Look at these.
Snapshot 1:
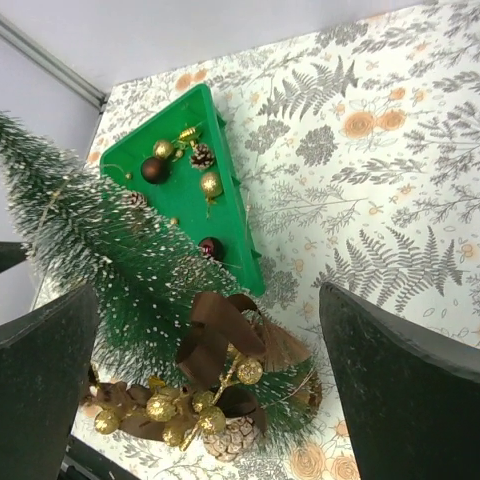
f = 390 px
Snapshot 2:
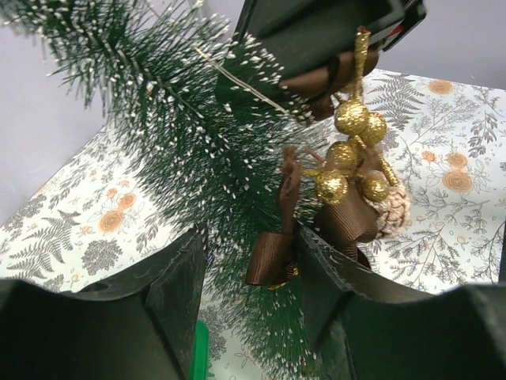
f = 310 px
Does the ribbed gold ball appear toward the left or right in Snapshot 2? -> right
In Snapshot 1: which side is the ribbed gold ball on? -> left
